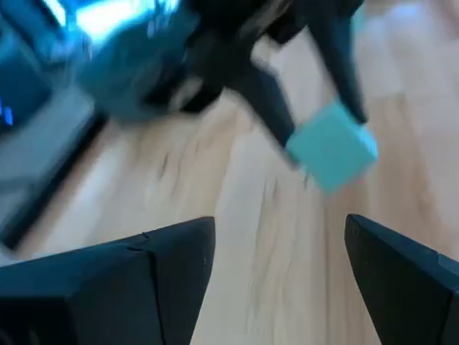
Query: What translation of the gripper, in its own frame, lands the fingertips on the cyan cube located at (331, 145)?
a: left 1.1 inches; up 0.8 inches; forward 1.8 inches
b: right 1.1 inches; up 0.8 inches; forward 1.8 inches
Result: b
